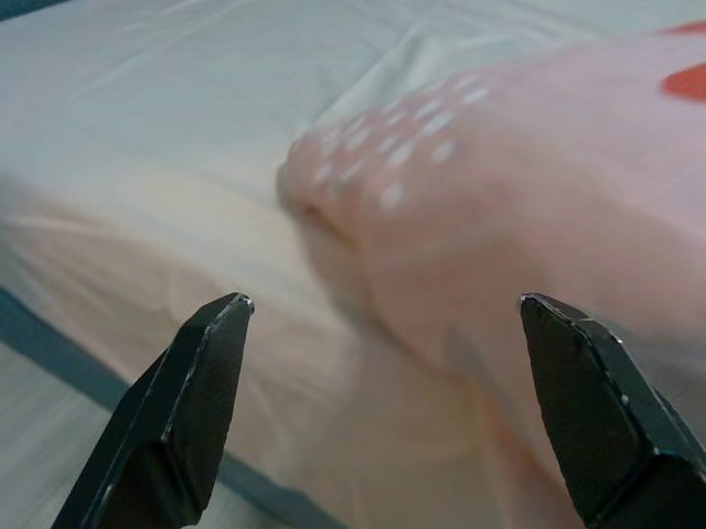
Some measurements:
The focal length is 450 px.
Pixel (214, 397) or pixel (322, 365): which one is farther away from the camera?
A: pixel (214, 397)
B: pixel (322, 365)
Answer: B
Camera-to-pixel (606, 472) range?
A: 13.3 in
B: 2.9 in
C: 4.8 in
D: 8.0 in
Answer: B
Pixel (94, 99) vs pixel (575, 484), which is nearer the lens?
A: pixel (94, 99)
B: pixel (575, 484)
Answer: B
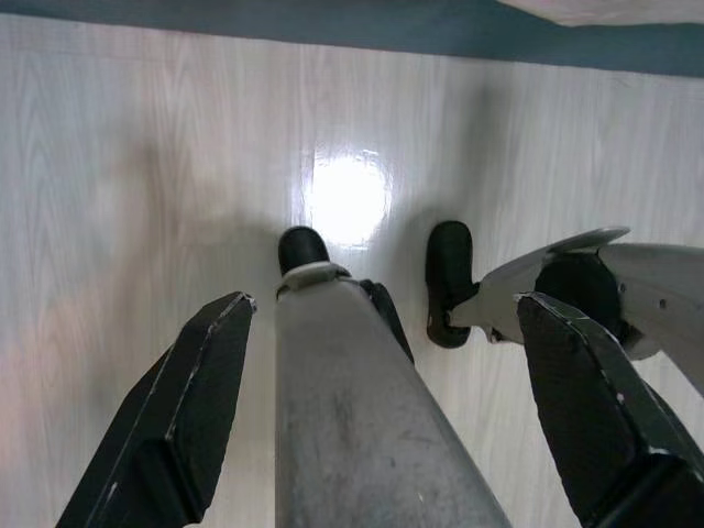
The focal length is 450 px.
Pixel (402, 498) or the pale wooden floor @ (122, 165): which one is farther away from the camera?
A: pixel (402, 498)
B: the pale wooden floor @ (122, 165)
Answer: B
Camera-to-pixel (618, 468) range?
A: 0.6 in
B: 2.8 in
C: 1.3 in
Answer: B
